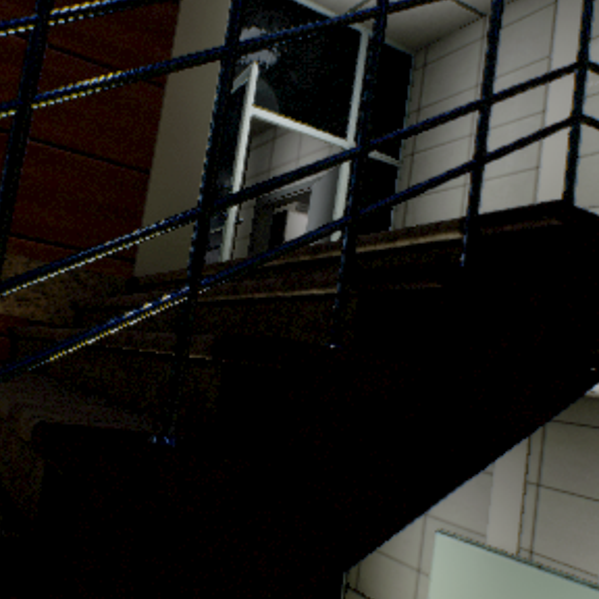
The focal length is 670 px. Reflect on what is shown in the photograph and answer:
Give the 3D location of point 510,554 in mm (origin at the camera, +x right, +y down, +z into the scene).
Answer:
(1543, 1889, 5002)

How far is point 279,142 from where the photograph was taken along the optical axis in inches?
384

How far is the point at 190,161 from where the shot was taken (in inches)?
148

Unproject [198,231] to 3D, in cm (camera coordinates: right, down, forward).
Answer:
(-15, -10, 99)

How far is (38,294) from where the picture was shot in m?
3.29

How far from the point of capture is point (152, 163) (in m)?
3.64

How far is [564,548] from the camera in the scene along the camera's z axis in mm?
4772

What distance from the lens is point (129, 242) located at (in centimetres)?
93

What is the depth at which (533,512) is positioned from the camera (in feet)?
16.5

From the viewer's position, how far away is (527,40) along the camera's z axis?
5983 millimetres

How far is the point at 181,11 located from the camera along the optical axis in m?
3.75
